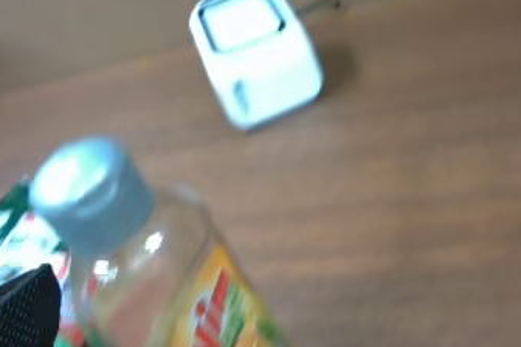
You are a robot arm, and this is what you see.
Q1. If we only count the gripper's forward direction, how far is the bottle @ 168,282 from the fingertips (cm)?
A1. 5 cm ahead.

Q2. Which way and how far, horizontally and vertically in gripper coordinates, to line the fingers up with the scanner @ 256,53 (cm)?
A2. You'd move 4 cm left and 6 cm down.

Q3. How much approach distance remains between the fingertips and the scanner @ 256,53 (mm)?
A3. Around 342 mm to go.

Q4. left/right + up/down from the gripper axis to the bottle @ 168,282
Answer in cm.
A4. The gripper should go 4 cm left and 5 cm down.

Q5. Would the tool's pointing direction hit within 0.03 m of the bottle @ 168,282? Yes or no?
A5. no

